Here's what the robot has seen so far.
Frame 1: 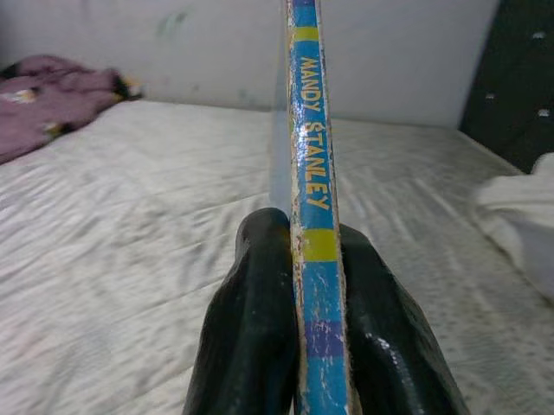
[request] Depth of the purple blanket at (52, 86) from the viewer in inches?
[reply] 48.0 in.
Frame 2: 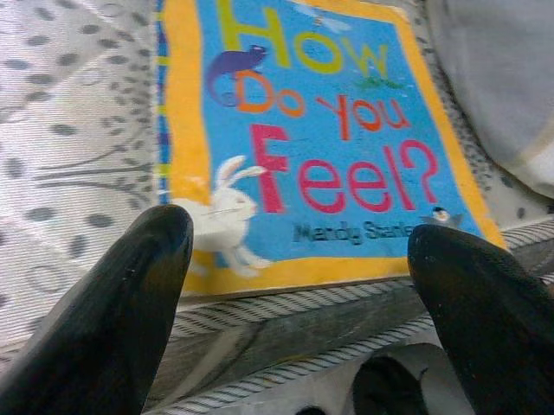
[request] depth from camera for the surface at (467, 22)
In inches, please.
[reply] 8.5 in.
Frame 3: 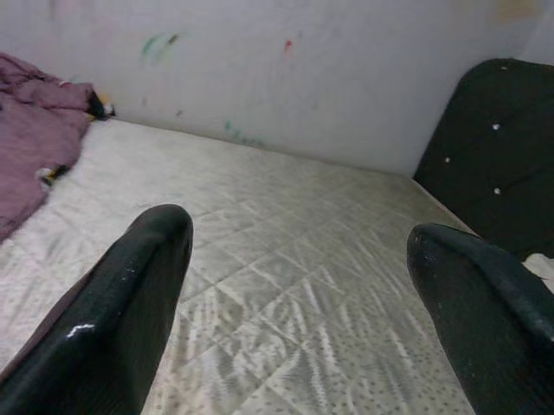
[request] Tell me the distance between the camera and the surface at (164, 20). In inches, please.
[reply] 43.6 in.
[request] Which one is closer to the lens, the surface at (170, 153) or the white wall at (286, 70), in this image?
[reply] The surface at (170, 153).
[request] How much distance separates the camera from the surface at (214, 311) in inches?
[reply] 23.1 in.
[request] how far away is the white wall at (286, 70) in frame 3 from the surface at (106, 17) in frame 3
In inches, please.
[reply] 23.3 in.
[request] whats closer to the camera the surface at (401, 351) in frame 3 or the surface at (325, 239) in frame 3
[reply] The surface at (401, 351) in frame 3.
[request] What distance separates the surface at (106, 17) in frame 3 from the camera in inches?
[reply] 42.4 in.
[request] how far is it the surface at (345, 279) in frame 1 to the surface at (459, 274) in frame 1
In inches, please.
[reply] 21.6 in.
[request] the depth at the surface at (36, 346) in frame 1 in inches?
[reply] 14.2 in.
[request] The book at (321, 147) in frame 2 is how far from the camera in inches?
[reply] 6.1 in.
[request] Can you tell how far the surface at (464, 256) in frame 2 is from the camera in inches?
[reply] 3.0 in.
